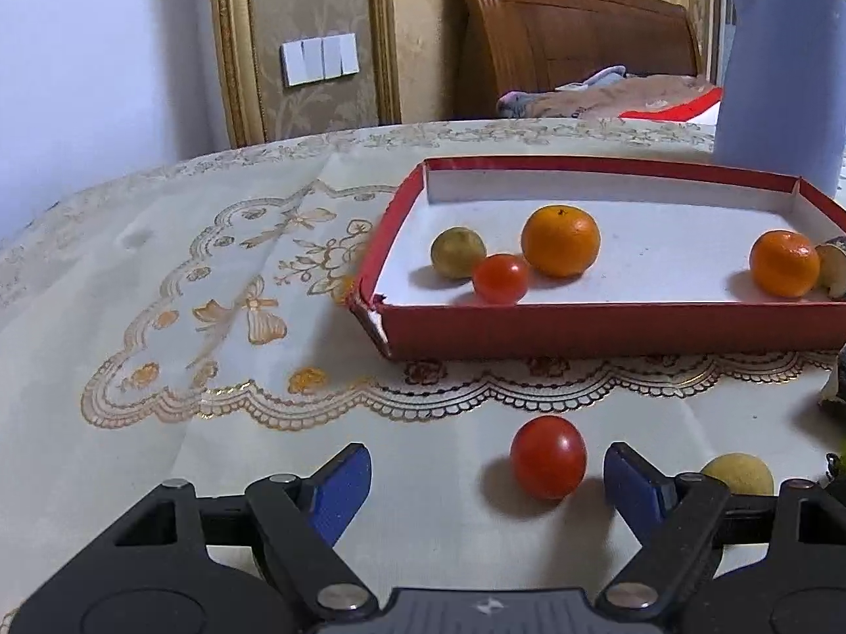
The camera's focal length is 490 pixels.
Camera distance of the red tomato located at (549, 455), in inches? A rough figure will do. around 6 inches
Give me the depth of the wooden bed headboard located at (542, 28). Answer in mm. around 1212 millimetres
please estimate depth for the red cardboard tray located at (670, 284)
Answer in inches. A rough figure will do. around 10 inches
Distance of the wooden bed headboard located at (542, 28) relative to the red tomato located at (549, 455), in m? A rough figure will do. around 1.41 metres
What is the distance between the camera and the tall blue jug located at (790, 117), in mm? around 370 millimetres
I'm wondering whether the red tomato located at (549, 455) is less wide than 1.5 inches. yes
